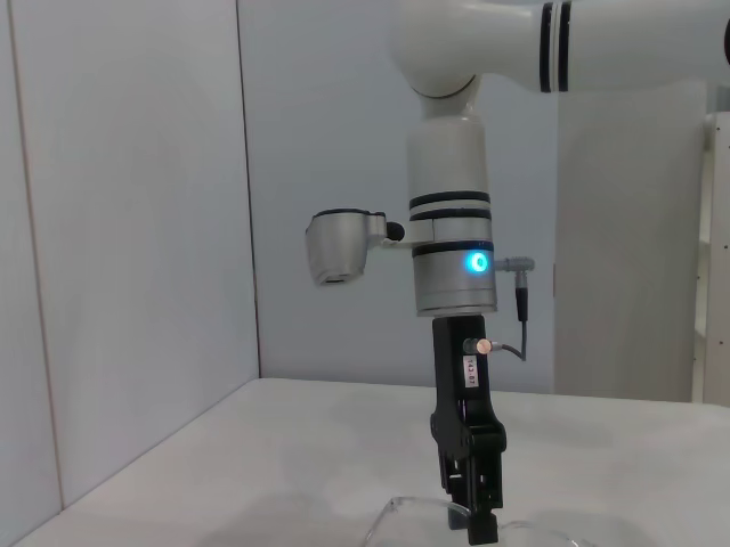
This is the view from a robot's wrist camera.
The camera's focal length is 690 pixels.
So how far away from us is the surface at (x=479, y=410) in this picture?
Answer: 0.436 m.
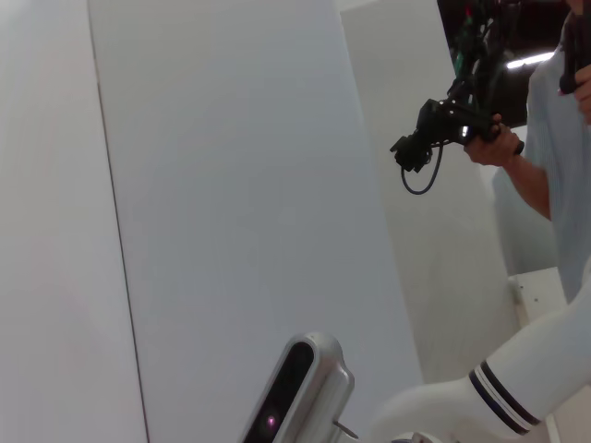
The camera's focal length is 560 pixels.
So how far away from us is the surface at (x=30, y=165) in this picture?
Answer: 0.681 m.
